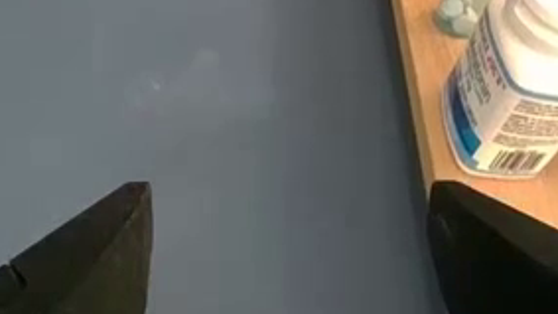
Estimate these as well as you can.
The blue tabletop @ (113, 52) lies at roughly 339 millimetres from the camera.
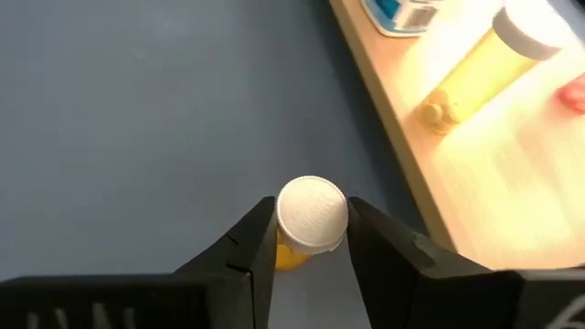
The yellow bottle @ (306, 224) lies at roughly 103 millimetres from the camera.
